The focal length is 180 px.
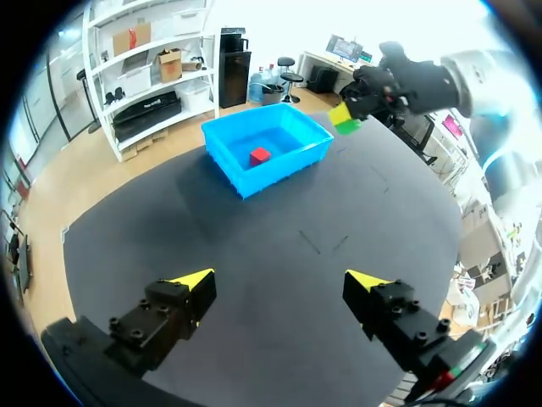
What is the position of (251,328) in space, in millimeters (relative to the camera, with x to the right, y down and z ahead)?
(-38, 163, 198)

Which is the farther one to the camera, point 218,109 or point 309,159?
point 218,109

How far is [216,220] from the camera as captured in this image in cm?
28.2

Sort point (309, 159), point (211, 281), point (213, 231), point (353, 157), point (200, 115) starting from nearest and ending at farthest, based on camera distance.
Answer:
point (211, 281)
point (213, 231)
point (309, 159)
point (353, 157)
point (200, 115)

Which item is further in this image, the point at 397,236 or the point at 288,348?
the point at 397,236

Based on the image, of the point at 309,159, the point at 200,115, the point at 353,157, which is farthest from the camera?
the point at 200,115

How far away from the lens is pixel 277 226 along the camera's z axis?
294 millimetres

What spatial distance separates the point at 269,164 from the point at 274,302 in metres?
0.20

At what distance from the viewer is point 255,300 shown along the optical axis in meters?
0.22

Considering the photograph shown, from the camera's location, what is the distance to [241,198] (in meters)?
0.31

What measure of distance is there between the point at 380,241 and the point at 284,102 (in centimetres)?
227.3

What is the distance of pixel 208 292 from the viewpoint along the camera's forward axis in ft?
0.32

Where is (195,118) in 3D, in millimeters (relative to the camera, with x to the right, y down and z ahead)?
(-890, -945, 1572)

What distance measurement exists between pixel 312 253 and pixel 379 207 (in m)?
0.21

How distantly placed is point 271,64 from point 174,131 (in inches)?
56.85

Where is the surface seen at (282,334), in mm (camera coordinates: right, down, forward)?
(5, 174, 200)

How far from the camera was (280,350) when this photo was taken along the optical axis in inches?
7.31

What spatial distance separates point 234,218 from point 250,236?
0.04 m

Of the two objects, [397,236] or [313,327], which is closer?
[313,327]

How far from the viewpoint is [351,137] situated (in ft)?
1.64

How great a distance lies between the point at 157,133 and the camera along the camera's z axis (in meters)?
1.30

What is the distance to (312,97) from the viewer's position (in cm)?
229.2

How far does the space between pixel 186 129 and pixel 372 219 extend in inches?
68.99
